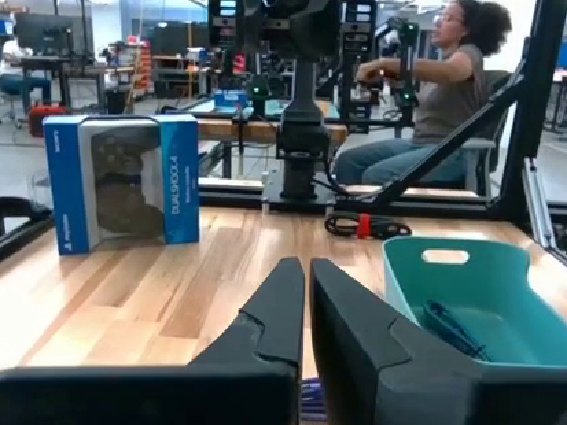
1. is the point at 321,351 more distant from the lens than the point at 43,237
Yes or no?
No
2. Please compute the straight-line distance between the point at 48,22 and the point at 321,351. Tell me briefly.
Straight line: 535.9 cm.
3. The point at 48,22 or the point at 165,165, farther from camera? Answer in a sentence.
The point at 48,22 is deeper.
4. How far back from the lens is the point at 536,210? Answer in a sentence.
It's about 67.4 cm away.
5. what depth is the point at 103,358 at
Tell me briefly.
Roughly 37.7 cm from the viewpoint.
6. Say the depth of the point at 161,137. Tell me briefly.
Estimated at 55.6 cm.
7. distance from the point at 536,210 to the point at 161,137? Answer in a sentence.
My estimate is 55.6 cm.
